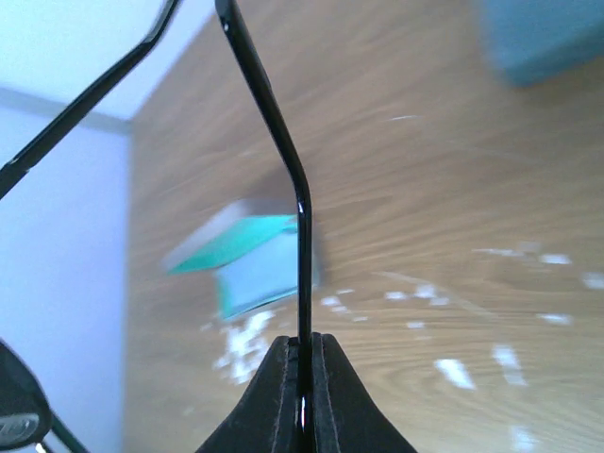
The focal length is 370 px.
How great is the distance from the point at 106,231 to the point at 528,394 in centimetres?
80.6

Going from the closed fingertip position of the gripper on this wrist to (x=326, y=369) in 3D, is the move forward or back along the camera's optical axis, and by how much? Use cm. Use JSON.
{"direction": "back", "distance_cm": 2.4}

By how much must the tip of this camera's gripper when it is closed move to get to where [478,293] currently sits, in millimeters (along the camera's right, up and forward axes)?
(107, -7, 130)

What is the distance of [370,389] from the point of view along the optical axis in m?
0.28

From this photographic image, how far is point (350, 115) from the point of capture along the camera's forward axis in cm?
31.9

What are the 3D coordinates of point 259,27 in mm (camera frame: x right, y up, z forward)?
(-54, 244, 447)

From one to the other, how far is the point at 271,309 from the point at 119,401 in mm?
563

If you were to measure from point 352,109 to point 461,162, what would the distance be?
0.377 ft

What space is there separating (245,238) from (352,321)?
0.12m

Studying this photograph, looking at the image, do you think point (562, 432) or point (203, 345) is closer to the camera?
point (562, 432)

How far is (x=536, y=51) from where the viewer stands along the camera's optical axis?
18.2cm

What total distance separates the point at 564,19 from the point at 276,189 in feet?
0.90

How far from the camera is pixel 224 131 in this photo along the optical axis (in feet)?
1.61

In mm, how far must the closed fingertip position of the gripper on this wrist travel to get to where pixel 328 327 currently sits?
228

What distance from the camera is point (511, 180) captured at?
0.711 ft

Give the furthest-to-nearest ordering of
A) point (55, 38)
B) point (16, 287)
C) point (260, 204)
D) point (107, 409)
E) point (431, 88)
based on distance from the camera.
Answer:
point (107, 409)
point (16, 287)
point (55, 38)
point (260, 204)
point (431, 88)

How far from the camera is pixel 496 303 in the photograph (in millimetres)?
217

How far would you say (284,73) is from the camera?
1.308ft

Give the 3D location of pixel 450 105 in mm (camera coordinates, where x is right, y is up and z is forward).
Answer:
(100, 84, 250)

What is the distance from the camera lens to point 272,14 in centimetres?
42.7

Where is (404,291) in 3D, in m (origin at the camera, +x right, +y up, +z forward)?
(0.072, -0.045, 0.264)

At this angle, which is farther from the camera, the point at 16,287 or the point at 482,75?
the point at 16,287

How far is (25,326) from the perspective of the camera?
2.194 feet

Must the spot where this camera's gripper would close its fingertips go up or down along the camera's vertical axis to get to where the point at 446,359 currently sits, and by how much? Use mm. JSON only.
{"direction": "down", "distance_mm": 52}

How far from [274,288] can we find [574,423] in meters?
0.25

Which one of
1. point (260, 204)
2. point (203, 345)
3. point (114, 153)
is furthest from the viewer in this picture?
point (114, 153)

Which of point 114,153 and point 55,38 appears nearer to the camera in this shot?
point 55,38
